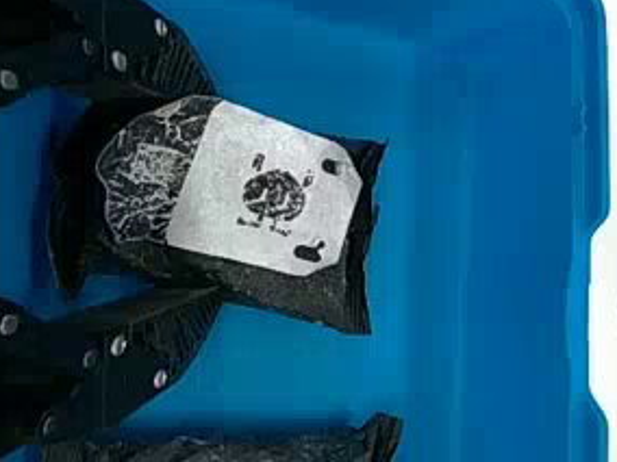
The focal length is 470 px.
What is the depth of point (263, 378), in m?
0.207
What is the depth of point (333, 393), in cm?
22.1
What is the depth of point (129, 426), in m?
0.183
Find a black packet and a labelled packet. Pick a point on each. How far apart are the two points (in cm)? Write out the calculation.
Black packet: at (81, 231), depth ≈ 15.7 cm
Labelled packet: at (216, 196), depth ≈ 15.5 cm
Difference in the image plane ≈ 4.8 cm
Depth difference = 15.7 − 15.5 = 0.2 cm
Total distance = √(difference in the image plane² + depth difference²) = √(4.8² + 0.2²) = 4.8 cm
